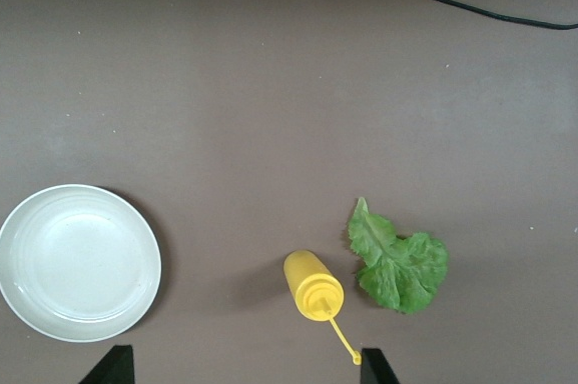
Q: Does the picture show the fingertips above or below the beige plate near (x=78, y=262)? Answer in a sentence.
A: The fingertips appear below the beige plate near (x=78, y=262) in the picture.
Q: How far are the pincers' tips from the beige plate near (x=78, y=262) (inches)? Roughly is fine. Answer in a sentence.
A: Measured at the fingertips, my distance to the beige plate near (x=78, y=262) is 16 inches.
